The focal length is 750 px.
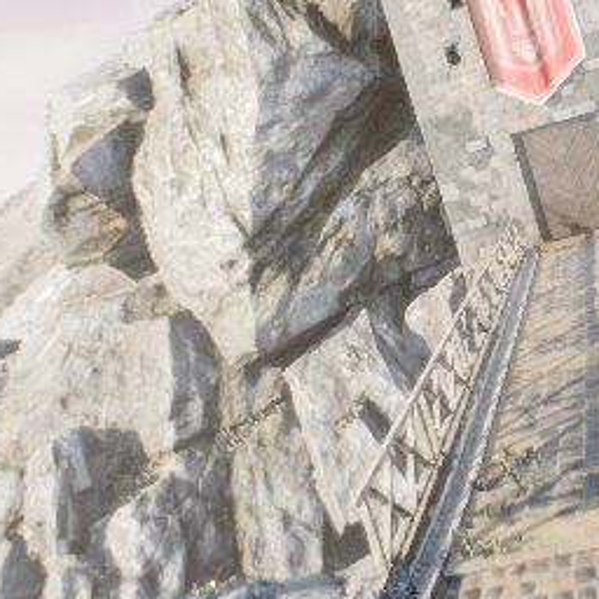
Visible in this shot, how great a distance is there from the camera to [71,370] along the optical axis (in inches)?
1322

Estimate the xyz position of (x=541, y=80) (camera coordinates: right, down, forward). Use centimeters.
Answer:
(804, -728, 2331)

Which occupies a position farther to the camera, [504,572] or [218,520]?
[218,520]

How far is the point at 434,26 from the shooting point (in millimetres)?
24400

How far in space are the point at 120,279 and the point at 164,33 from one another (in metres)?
11.0

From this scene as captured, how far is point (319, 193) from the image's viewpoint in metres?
27.9

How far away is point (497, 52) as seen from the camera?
23.7 m

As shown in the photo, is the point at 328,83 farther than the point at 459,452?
Yes

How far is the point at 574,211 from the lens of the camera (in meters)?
24.5

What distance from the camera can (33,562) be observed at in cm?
2986

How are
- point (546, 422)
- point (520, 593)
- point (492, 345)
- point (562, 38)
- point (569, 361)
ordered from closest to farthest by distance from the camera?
point (520, 593) < point (546, 422) < point (569, 361) < point (492, 345) < point (562, 38)

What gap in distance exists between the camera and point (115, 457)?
101 ft

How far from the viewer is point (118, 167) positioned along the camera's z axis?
3368 cm

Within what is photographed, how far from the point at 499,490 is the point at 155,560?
65.1 feet

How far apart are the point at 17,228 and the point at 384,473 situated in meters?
67.8

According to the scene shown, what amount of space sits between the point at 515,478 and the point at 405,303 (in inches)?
763

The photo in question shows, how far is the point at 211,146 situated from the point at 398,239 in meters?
7.87

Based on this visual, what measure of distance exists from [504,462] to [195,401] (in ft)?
69.3

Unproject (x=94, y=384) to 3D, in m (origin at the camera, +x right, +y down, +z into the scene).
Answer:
(-7.46, 2.96, 32.80)

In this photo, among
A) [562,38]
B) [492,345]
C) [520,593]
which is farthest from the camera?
[562,38]

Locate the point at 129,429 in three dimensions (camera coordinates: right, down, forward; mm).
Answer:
(-5808, 4472, 31218)

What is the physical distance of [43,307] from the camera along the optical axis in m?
38.1
